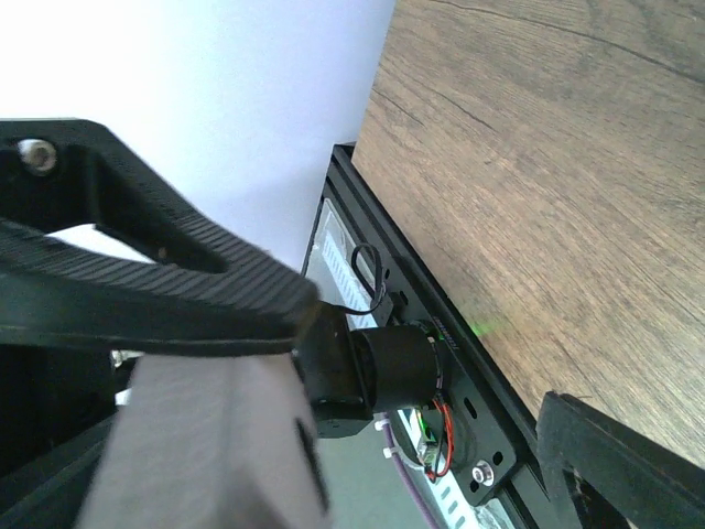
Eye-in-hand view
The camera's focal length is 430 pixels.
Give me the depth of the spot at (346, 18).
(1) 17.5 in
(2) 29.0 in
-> (1)
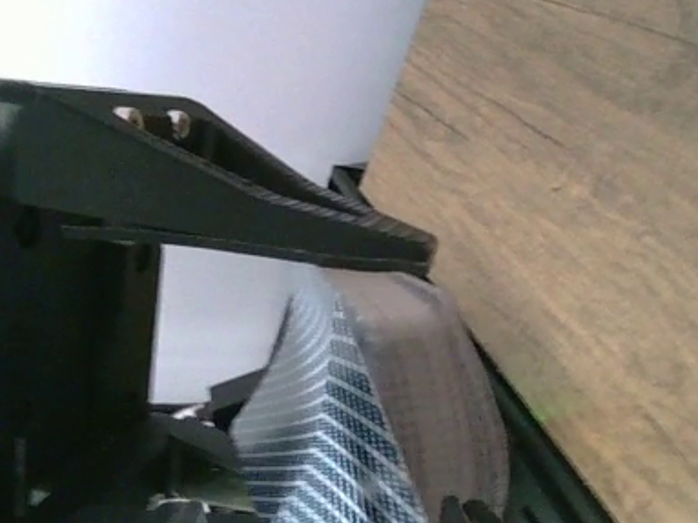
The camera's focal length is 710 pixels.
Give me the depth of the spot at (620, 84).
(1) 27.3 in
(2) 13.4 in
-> (2)
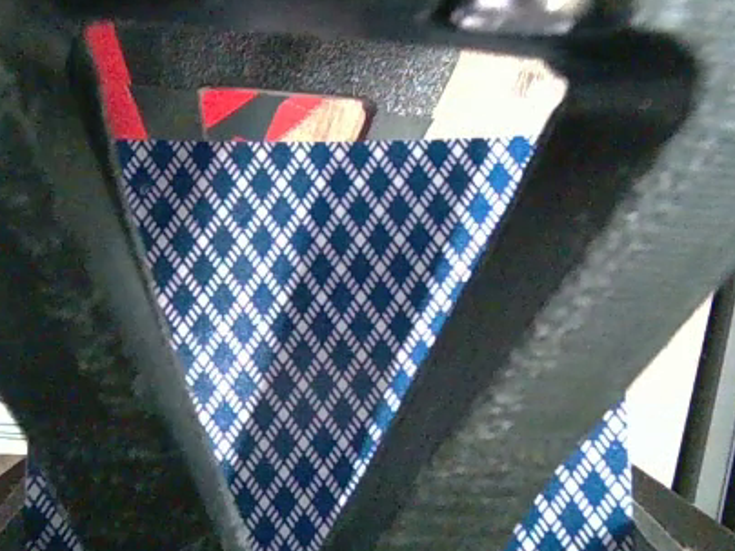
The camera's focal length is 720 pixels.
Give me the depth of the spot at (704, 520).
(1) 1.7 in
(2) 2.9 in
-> (2)
